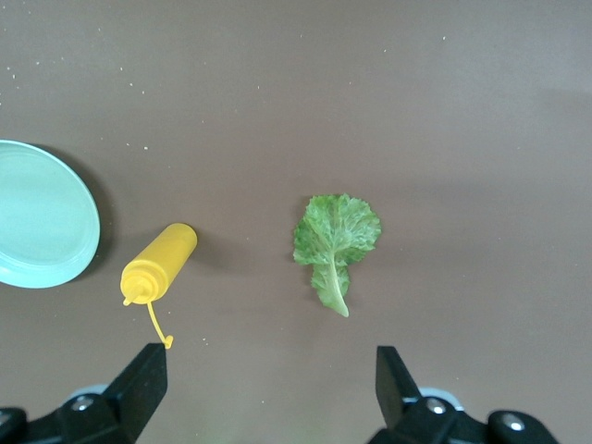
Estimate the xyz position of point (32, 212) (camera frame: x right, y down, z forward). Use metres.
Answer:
(-0.356, -0.015, 0.476)

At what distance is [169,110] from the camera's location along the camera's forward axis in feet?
1.461

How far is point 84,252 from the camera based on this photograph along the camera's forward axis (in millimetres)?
482

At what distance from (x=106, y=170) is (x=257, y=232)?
0.701ft

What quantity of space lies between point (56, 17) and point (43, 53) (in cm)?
4.5

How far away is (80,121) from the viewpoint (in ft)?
1.464

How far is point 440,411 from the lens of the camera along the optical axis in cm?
10.1

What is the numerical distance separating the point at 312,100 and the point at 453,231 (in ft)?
0.886

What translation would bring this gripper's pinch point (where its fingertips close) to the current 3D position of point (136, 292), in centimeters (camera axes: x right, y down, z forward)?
(-14.4, 0.7, 17.8)

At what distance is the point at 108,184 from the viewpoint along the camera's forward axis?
472 mm

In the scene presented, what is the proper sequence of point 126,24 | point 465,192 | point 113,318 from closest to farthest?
point 126,24 < point 465,192 < point 113,318

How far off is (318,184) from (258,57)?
17.4 centimetres

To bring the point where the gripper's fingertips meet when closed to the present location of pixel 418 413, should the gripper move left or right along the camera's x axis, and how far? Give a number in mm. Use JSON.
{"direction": "right", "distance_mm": 45}

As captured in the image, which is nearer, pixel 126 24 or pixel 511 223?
pixel 126 24

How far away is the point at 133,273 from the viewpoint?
0.346m

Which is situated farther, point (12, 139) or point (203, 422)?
point (203, 422)

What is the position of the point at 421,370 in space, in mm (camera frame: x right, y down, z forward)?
(202, 241, 585)

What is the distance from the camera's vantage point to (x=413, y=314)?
55.0cm

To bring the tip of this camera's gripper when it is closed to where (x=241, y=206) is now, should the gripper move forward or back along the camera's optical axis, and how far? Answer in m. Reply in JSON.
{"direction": "forward", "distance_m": 0.324}

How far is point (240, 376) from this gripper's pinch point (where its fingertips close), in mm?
461

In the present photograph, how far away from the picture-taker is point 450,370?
0.587 metres

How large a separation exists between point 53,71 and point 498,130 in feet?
1.846

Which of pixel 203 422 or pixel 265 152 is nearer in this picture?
pixel 265 152

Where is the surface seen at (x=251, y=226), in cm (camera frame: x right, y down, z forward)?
(-6.5, 0.4, 49.7)

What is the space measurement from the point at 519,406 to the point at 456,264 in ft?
1.032

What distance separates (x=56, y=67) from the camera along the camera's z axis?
42.6 centimetres

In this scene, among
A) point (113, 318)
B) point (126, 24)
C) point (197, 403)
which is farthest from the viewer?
point (197, 403)
